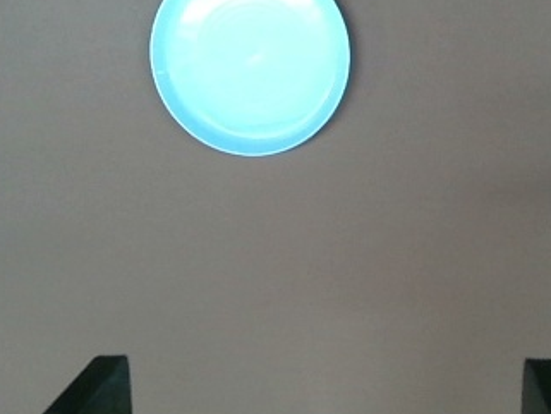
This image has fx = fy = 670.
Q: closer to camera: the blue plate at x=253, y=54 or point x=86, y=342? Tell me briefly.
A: The blue plate at x=253, y=54, by the look of it.
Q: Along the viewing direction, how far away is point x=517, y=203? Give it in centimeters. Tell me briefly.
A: 61.1 cm.
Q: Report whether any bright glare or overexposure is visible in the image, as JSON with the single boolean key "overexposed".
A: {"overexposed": true}
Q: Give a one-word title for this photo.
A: Plate
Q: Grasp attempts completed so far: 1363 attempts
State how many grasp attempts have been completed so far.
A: So far, 1363 grasp attempts have been completed.
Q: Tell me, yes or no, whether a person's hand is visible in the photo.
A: No, there isn't a person's hand in view.
